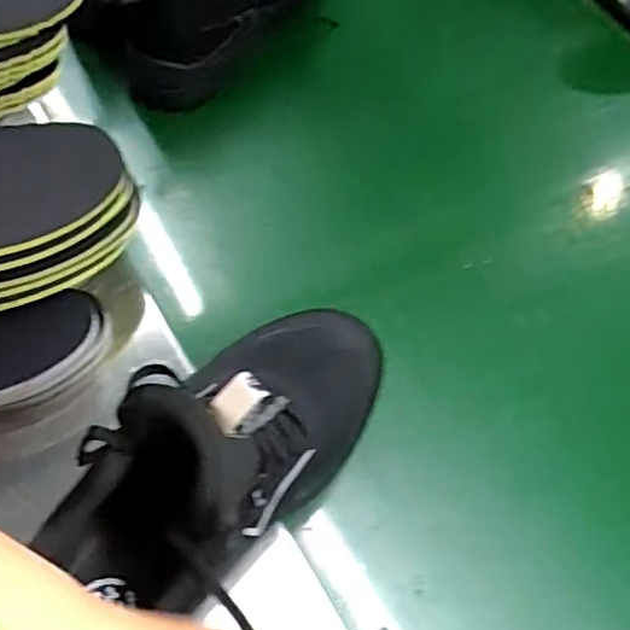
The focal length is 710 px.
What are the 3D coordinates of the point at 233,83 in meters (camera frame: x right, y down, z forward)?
(-0.076, -0.204, 0.637)

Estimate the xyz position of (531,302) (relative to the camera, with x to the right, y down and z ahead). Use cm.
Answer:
(17.2, -0.8, 59.1)

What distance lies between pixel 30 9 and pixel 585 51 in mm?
504

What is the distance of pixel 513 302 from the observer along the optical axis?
1.933 ft

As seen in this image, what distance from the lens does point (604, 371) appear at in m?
0.571

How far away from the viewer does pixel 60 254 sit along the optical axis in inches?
17.03

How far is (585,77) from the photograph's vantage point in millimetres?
700

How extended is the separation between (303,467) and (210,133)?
360 millimetres

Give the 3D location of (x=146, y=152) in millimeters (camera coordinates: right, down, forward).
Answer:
(-156, -145, 637)

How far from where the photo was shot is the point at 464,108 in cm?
67.1

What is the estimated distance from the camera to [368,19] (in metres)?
0.704

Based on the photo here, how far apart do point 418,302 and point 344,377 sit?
0.169m

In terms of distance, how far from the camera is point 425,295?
58.7cm

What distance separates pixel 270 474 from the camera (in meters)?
0.354

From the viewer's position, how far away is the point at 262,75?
0.642 m

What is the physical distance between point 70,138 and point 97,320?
0.422 ft
